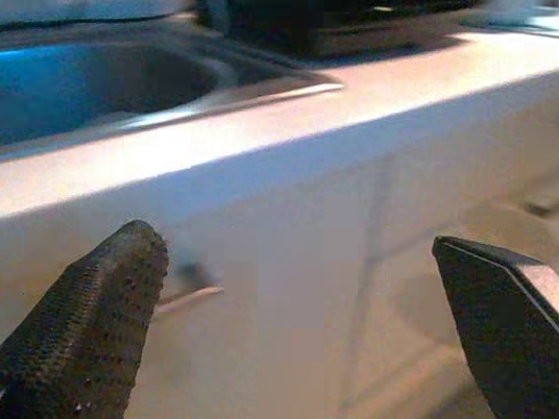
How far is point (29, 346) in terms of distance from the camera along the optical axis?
6.1cm

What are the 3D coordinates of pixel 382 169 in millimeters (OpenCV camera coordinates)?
(89, -35, 373)

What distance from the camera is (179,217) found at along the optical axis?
0.253 m

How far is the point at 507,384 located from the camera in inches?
2.98

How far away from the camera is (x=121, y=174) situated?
0.237 meters

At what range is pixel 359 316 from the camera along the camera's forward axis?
50.4 cm

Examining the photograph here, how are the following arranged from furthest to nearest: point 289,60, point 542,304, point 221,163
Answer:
1. point 289,60
2. point 221,163
3. point 542,304

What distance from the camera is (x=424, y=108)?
1.181 ft

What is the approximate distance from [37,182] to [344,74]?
306 mm

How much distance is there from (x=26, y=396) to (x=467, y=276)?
82mm

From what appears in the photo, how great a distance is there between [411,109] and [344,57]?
162 mm

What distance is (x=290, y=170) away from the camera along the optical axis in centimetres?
29.6

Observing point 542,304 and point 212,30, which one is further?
point 212,30

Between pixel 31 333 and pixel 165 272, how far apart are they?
0.138 feet

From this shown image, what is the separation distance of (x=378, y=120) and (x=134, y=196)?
0.194 meters

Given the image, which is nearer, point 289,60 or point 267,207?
point 267,207

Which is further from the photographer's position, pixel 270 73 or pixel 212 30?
pixel 212 30

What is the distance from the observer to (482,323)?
8.3 centimetres

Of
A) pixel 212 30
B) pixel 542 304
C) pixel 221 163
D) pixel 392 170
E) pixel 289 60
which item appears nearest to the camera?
pixel 542 304

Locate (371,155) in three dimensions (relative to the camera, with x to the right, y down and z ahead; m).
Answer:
(0.074, -0.043, 0.344)

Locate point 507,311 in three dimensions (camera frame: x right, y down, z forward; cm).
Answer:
(4.0, 1.8, 7.6)

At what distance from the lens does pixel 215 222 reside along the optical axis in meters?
0.274
